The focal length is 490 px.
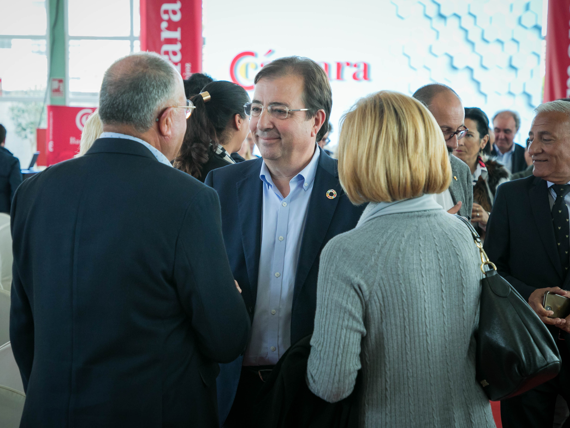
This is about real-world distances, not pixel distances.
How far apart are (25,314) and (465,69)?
807 centimetres

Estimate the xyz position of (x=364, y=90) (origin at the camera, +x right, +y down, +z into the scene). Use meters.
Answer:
(1.34, -2.06, 8.14)

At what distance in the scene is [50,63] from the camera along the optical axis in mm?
9895

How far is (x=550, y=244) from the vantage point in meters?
1.99

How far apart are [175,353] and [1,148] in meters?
5.50

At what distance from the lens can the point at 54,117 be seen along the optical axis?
531cm

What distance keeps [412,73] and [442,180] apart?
7.50 metres

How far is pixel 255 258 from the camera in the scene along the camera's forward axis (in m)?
1.61

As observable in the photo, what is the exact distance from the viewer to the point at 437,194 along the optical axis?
1249 mm

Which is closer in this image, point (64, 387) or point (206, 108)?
point (64, 387)

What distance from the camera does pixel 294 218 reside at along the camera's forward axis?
1.65m

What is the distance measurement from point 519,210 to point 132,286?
168 centimetres

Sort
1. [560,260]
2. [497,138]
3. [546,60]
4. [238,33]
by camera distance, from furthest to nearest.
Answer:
[238,33], [546,60], [497,138], [560,260]

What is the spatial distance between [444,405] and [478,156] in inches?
93.1

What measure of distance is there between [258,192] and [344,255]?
0.65 m

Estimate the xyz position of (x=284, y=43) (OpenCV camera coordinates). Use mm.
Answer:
(-1, -2873, 8235)

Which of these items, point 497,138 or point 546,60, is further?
point 546,60

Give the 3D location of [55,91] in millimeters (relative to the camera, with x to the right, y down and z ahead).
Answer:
(-4595, -2445, 9838)

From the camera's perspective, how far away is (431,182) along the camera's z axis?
1.17 m

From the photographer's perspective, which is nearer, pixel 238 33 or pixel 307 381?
pixel 307 381

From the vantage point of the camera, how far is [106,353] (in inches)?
45.7

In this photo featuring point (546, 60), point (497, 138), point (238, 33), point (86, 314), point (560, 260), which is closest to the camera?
point (86, 314)

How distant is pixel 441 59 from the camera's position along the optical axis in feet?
26.5
